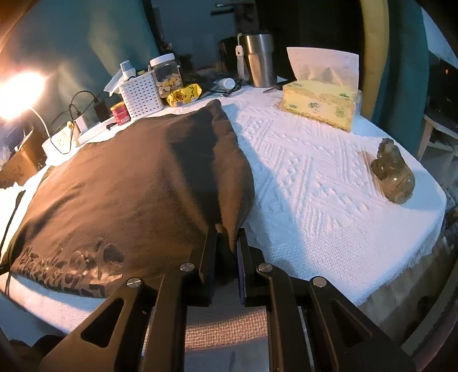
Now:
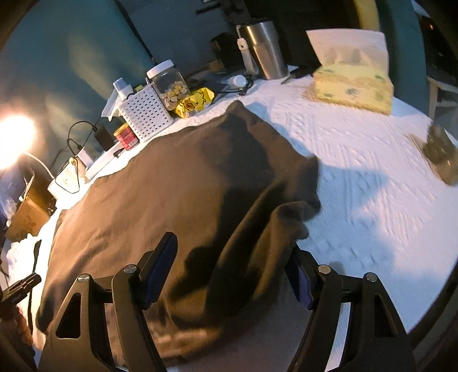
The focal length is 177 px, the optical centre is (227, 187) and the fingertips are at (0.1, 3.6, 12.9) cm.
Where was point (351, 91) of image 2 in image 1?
[314, 105]
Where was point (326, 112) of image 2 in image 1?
[285, 121]
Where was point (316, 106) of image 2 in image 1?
[280, 114]
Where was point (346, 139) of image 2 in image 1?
[290, 144]
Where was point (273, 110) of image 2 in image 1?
[242, 112]
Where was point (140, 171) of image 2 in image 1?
[122, 144]
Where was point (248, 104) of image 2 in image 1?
[225, 104]
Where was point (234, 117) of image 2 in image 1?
[206, 111]
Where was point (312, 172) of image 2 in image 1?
[243, 162]
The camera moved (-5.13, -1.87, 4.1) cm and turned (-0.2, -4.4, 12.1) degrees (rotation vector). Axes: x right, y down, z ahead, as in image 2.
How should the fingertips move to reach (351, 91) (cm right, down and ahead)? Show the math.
Match in image 1: (314, 105)
Lens distortion: too large to triangulate
Estimated depth ≈ 17.0 cm
Right of the camera ≈ 17.0 cm
Down from the camera ≈ -13.0 cm
Offset = (right, down, depth) - fingertips = (17.0, -13.0, 17.0) - (0.1, 3.6, 12.9) = (16.9, -16.6, 4.1) cm
Between the fingers? no
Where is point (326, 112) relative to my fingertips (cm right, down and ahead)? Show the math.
Match in image 1: (285, 121)
Lens distortion: too large to triangulate
Estimated depth ≈ 20.1 cm
Right of the camera ≈ 13.7 cm
Down from the camera ≈ -10.3 cm
Offset = (right, down, depth) - fingertips = (13.7, -10.3, 20.1) - (0.1, 3.6, 12.9) = (13.6, -13.9, 7.2) cm
Between the fingers? no
